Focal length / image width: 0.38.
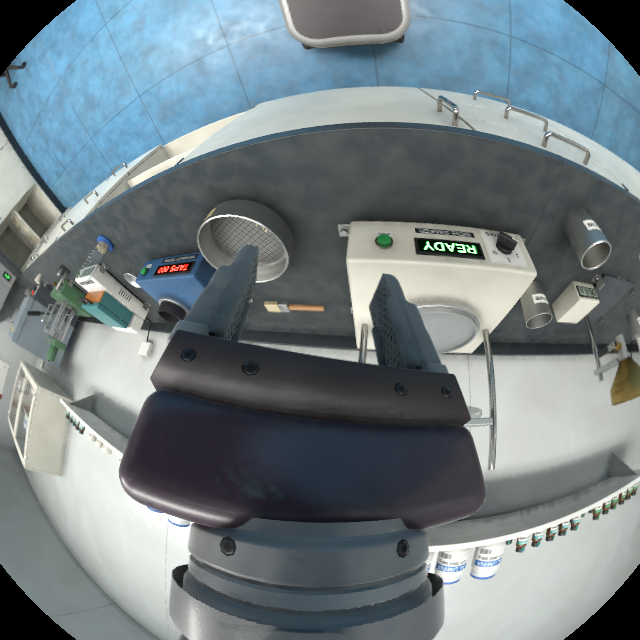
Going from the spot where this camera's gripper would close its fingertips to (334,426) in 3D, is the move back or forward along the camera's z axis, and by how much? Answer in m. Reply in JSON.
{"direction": "back", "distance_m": 0.097}

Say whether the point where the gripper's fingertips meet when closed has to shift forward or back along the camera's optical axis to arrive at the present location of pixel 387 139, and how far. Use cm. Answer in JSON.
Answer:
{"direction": "forward", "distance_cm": 11.8}

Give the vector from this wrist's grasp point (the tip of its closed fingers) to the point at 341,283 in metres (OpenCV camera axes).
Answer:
(0.055, -0.064, 0.447)

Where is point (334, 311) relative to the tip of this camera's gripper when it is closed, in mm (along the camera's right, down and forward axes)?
(45, 1, 575)

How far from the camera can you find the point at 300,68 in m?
0.629

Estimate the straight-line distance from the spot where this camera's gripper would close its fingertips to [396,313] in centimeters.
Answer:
5.8

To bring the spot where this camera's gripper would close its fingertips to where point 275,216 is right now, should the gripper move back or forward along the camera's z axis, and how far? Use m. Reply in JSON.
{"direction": "forward", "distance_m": 0.262}

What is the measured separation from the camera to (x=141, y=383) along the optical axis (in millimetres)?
950

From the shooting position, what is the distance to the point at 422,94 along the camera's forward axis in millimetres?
474

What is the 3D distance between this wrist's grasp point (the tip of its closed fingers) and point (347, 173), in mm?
278

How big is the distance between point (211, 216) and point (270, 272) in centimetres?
19.6

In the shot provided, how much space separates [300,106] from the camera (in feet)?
1.620

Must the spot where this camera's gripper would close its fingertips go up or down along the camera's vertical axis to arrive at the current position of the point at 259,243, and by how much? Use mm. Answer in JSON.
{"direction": "up", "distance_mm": 141}

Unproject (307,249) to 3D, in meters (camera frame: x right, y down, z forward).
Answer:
(-0.027, -0.152, 0.508)

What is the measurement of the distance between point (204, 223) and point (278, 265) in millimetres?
197

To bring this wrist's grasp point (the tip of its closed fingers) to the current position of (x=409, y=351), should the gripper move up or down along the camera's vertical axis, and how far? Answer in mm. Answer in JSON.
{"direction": "down", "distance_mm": 40}

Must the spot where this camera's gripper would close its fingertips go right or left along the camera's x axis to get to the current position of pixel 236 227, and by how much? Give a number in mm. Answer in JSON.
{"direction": "left", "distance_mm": 175}

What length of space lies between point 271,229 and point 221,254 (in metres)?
0.199

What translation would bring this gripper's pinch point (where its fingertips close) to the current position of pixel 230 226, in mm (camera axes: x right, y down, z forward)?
(-188, -171, 312)

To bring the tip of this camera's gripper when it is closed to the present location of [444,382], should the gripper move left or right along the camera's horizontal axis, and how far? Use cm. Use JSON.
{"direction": "right", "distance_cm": 4.3}
